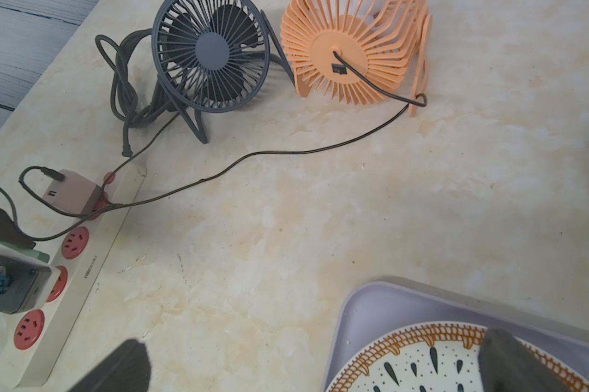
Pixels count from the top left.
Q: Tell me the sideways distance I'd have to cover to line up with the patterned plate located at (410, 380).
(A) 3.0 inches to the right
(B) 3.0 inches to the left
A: A
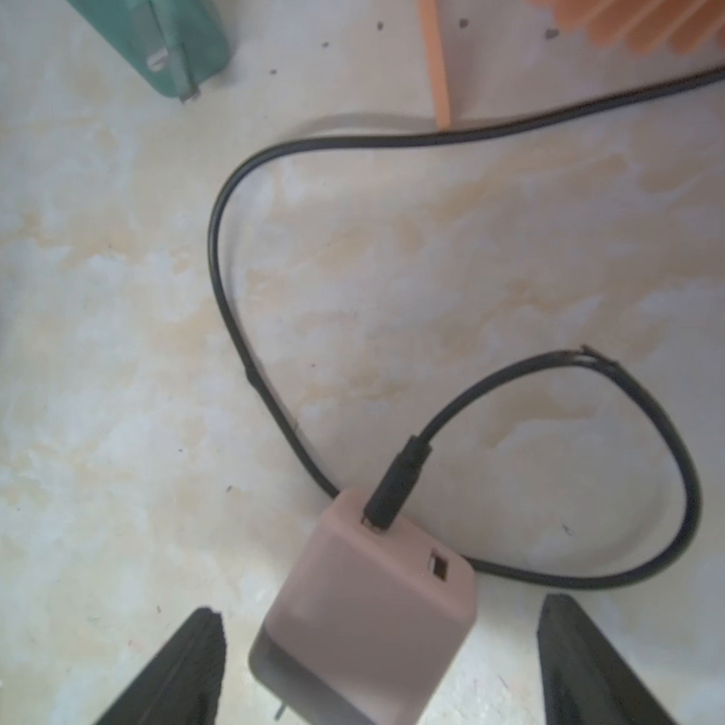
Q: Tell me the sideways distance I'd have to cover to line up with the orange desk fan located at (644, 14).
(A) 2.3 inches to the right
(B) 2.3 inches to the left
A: A
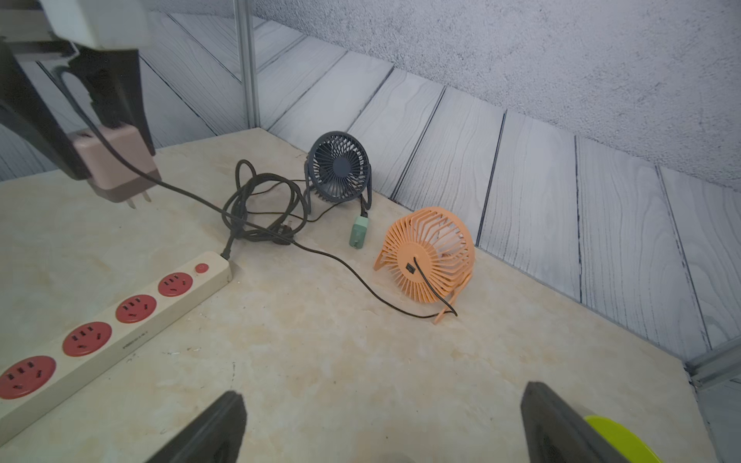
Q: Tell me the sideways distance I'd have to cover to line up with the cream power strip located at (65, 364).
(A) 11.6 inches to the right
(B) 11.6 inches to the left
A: B
